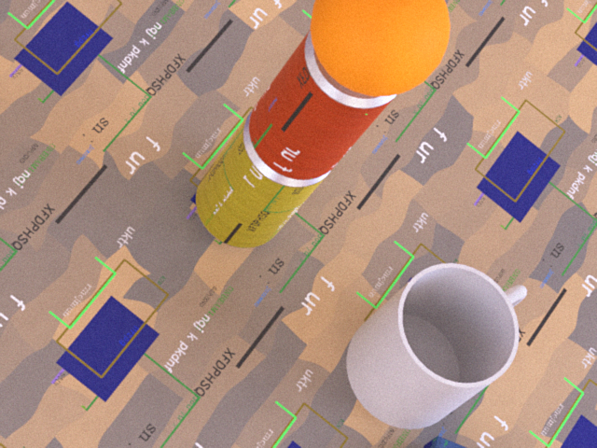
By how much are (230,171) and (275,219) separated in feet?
0.17

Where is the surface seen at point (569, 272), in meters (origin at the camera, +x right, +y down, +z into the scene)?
(0.203, 0.036, 1.502)

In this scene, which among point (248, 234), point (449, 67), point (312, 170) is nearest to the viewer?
point (312, 170)

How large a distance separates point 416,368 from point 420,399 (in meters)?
0.04

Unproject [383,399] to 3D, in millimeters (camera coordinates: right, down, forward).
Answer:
(59, 120, 1379)

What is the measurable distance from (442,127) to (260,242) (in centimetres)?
18.9

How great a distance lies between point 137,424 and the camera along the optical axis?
1347mm

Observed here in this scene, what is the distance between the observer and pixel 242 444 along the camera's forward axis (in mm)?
1366

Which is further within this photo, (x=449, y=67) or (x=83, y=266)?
(x=449, y=67)

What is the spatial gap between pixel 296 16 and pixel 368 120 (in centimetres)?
28.7

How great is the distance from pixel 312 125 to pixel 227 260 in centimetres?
20.1

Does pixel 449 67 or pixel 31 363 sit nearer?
pixel 31 363

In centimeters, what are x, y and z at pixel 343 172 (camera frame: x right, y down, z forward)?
(3.3, -3.8, 147.0)

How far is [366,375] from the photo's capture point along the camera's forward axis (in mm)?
1383

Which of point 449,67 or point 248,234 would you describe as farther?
point 449,67

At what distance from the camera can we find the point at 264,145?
1293 mm

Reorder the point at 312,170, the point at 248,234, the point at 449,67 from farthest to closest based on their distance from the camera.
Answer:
the point at 449,67, the point at 248,234, the point at 312,170

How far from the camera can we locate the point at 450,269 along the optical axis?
1.36m

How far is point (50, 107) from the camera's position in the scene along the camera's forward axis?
1413mm

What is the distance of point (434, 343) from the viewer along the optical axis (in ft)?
4.72

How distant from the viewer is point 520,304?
1478mm

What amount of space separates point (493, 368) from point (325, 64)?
0.29m

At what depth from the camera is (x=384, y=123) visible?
58.94 inches
